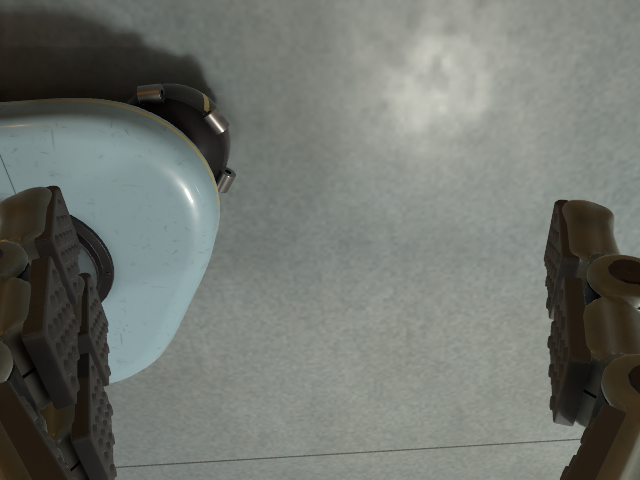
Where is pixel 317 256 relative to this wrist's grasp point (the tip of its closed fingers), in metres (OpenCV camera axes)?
(-0.004, 0.032, 0.988)

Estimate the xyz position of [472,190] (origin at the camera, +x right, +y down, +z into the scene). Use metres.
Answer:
(0.287, -0.093, 1.060)

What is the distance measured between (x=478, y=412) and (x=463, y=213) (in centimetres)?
58.9

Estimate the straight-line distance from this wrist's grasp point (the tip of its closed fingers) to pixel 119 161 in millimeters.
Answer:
644

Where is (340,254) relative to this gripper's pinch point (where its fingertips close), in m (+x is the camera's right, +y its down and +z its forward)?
(0.042, 0.028, 0.986)

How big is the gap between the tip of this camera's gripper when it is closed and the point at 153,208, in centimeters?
66.2

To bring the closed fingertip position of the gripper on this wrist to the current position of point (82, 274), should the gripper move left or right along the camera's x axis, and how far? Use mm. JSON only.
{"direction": "left", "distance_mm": 61}

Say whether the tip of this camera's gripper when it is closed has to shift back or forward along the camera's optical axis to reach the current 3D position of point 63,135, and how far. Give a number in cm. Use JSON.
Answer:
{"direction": "forward", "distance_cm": 56.1}

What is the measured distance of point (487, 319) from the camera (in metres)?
1.237

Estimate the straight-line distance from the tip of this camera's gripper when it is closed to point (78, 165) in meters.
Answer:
0.668

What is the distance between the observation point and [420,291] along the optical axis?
1.189m

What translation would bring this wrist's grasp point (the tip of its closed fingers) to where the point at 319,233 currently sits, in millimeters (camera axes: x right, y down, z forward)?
(0, -14, 958)

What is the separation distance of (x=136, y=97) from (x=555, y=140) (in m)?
0.715

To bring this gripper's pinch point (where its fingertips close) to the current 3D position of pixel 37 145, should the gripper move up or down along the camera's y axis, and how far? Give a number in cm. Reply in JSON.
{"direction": "up", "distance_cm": 12.1}

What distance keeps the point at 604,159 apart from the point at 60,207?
1081 mm

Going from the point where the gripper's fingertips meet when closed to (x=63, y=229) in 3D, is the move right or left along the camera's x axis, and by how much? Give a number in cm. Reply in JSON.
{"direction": "left", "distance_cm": 5.8}

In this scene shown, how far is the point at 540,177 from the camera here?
1.048 meters

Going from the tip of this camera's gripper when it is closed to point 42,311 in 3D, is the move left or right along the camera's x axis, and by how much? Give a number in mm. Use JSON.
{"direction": "left", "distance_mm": 46}

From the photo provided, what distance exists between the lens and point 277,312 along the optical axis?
1211 mm

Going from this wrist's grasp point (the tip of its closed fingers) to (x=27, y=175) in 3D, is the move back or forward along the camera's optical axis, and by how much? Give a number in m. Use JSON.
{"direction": "forward", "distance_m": 0.589}
